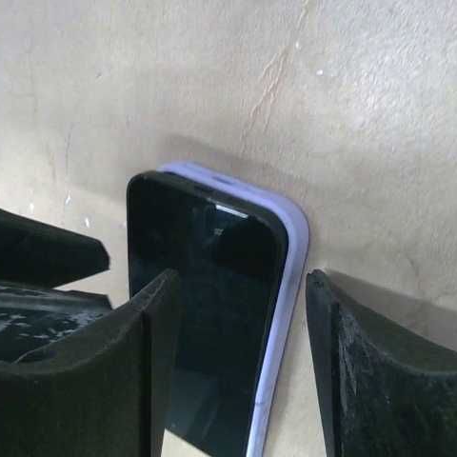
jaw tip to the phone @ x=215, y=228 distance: 0.021 m
